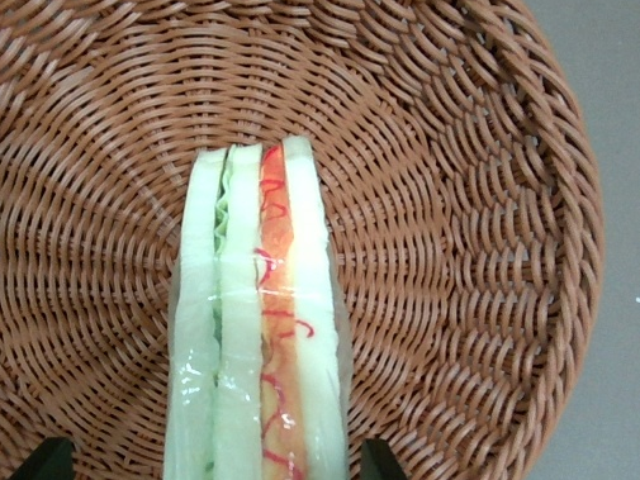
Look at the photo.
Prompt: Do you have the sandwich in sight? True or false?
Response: True.

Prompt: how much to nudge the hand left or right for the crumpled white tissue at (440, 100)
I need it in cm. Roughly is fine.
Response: Not in this picture.

